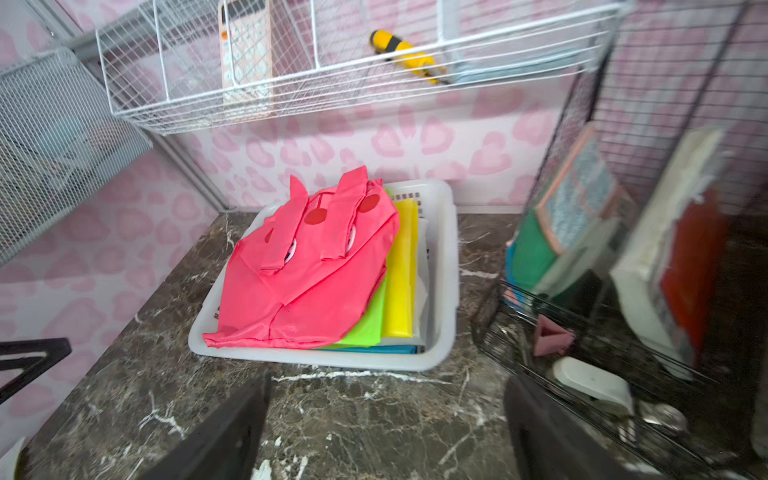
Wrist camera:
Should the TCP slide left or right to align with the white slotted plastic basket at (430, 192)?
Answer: right
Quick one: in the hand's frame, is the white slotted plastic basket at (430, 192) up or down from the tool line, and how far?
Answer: 3.6 centimeters down
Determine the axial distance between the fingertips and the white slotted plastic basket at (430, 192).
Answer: 33.9 centimeters
